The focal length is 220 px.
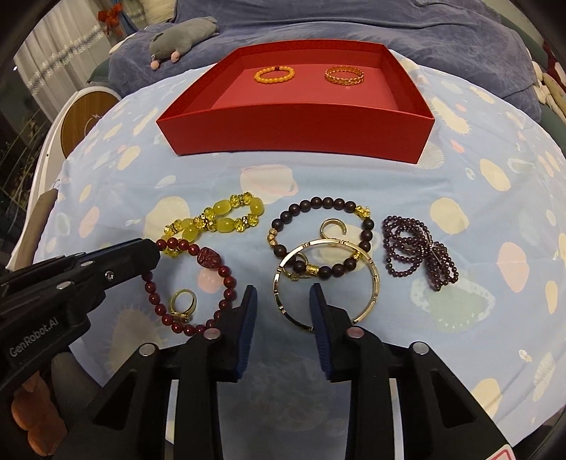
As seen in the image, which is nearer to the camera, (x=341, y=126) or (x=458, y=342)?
(x=458, y=342)

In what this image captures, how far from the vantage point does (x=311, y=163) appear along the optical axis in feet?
0.548

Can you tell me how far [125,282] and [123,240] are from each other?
0.046 metres

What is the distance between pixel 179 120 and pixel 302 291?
17.4 centimetres

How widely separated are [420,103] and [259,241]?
17.4 centimetres

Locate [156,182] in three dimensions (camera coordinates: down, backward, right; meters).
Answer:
(-0.057, -0.192, -0.130)

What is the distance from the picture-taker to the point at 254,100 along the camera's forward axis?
0.233 m

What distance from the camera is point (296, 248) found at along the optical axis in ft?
0.441

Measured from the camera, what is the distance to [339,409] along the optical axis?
0.092m

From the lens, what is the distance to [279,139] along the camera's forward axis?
168mm

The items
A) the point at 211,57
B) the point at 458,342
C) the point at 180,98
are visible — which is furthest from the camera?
the point at 211,57

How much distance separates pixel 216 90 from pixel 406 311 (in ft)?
1.066

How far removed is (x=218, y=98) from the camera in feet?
0.825

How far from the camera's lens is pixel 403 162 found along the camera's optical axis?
15.6cm

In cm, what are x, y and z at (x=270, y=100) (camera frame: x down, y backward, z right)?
(-16.6, -22.8, -1.7)

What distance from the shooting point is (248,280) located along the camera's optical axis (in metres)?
0.134

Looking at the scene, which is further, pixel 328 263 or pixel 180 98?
pixel 180 98

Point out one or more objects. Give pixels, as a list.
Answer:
- bangle (327, 280)
- red bracelet (193, 283)
